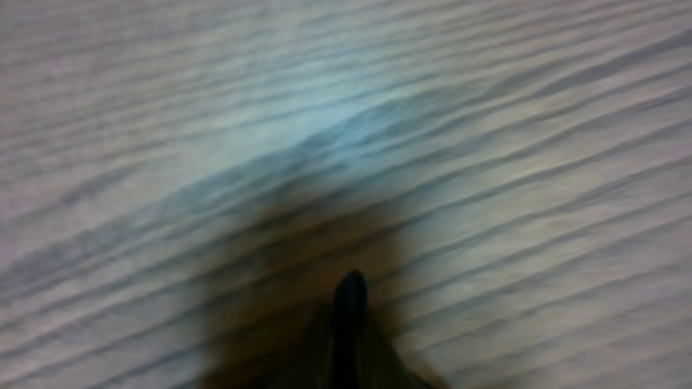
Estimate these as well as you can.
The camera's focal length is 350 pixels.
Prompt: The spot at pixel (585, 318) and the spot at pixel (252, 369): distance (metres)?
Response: Somewhere around 0.104 m.

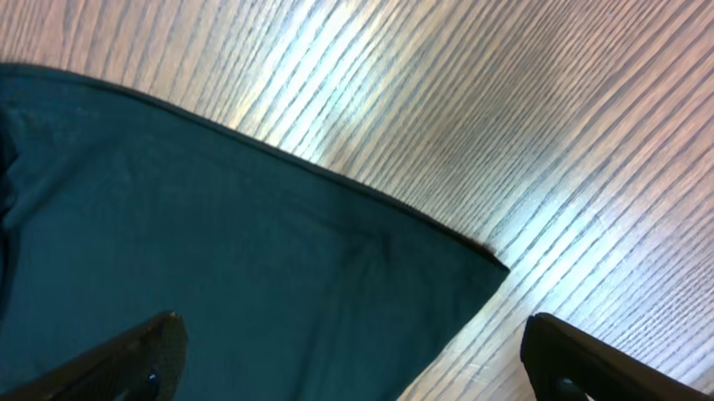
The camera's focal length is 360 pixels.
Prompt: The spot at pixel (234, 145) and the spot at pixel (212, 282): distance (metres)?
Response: Somewhere around 0.101 m.

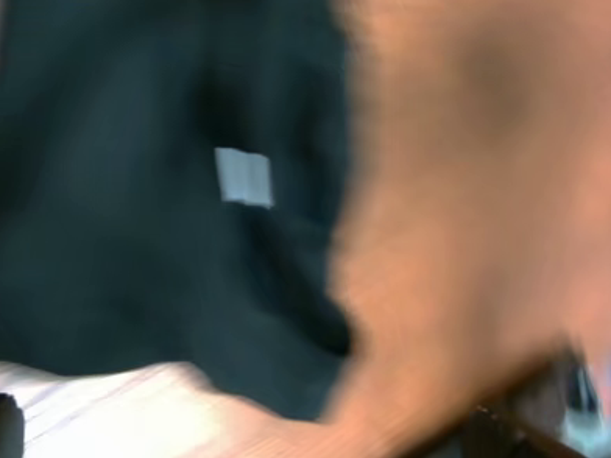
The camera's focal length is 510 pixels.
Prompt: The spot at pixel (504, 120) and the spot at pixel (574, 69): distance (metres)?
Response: Somewhere around 0.106 m.

